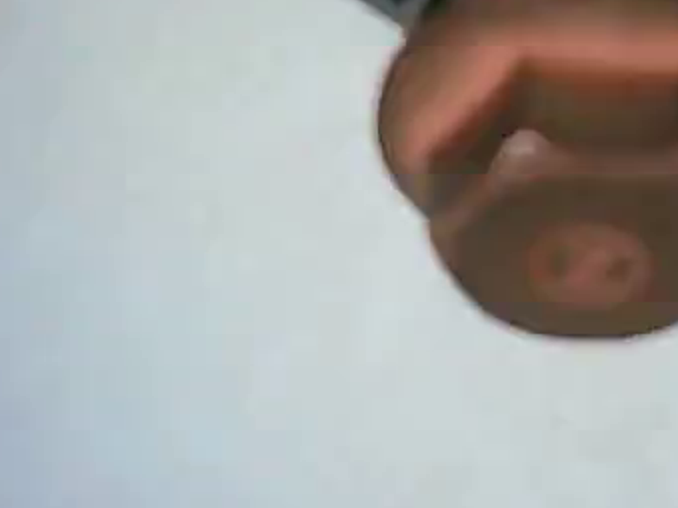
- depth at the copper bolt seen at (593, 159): 64 millimeters
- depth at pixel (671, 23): 64 millimeters
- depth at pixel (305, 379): 234 millimeters
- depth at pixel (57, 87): 200 millimeters
